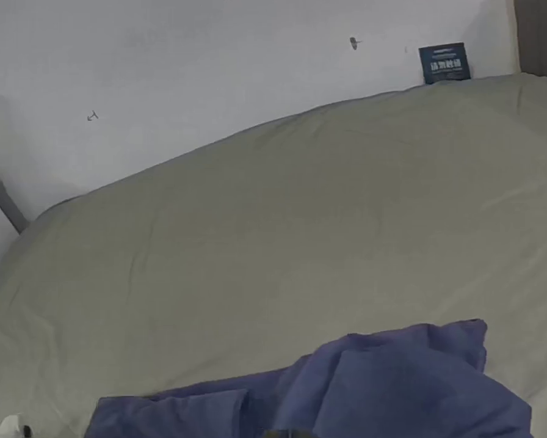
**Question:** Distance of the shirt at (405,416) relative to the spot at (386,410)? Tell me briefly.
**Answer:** About 0.6 inches.

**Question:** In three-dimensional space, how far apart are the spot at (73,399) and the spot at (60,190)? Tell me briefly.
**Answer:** Roughly 48.9 inches.

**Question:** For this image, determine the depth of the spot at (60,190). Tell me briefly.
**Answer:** It's 53.5 inches away.

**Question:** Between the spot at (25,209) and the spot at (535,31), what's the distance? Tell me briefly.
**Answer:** Roughly 84.2 inches.

